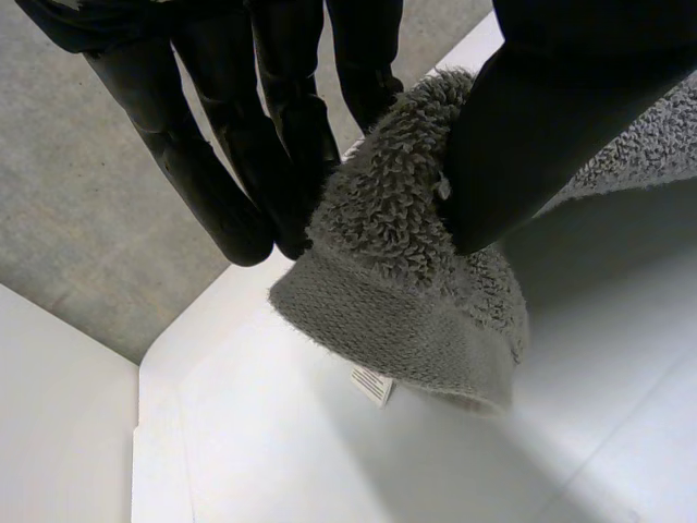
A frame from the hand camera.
Which has the larger depth value, the small white label at (373,384) or the surface at (585,477)?
the small white label at (373,384)

Tell me which of the surface at (141,425) and the surface at (106,506) is more distant from the lens.
the surface at (141,425)

the surface at (320,364) or the surface at (89,193) nearer to camera
the surface at (320,364)

How far is the surface at (256,451) from where the picture was taken? [cm]
35.0 centimetres

In this picture, how far from the camera is the surface at (164,501)? [cm]
38.1 centimetres

Distance from the small white label at (373,384) to the surface at (320,364)? [cm]
6.7 centimetres

